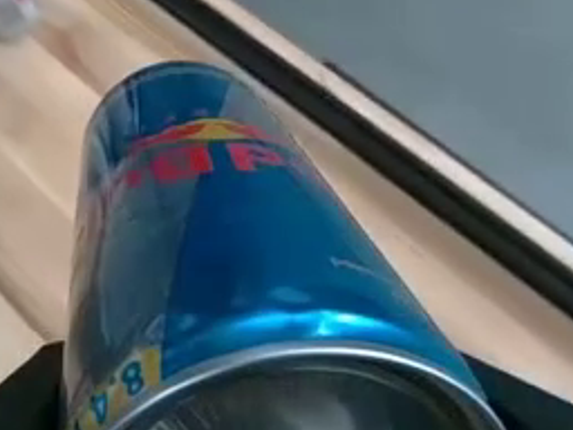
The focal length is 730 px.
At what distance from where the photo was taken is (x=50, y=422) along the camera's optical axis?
78mm

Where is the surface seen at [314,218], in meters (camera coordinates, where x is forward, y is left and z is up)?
(0.095, -0.003, -0.001)

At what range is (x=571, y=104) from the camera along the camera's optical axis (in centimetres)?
160.1

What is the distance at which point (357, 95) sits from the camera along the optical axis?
0.572 m

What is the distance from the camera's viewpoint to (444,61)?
1665mm

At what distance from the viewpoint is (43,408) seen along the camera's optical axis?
0.261 ft

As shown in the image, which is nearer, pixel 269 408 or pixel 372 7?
pixel 269 408

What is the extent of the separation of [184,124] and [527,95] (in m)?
1.598

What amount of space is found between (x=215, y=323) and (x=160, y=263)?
15 mm

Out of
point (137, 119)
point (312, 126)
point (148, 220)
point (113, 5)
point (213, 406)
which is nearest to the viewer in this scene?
point (213, 406)

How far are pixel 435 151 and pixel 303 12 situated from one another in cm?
127.7

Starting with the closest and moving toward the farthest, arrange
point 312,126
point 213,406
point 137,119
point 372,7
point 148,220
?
point 213,406 < point 148,220 < point 137,119 < point 312,126 < point 372,7

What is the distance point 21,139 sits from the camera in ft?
1.896

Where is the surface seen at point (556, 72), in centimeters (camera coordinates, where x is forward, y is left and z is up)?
(163.9, -57.0, 30.3)

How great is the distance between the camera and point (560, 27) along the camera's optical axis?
5.558ft

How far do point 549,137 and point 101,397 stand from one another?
1603mm

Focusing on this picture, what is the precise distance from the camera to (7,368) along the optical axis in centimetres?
44.6

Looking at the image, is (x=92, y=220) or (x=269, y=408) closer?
(x=269, y=408)

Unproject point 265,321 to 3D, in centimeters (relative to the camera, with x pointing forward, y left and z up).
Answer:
(7.1, 0.2, -1.1)

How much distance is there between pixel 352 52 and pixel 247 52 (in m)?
1.133

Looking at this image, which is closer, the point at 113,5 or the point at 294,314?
the point at 294,314

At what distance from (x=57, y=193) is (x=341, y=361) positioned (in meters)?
0.517

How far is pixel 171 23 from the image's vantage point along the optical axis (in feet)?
2.048
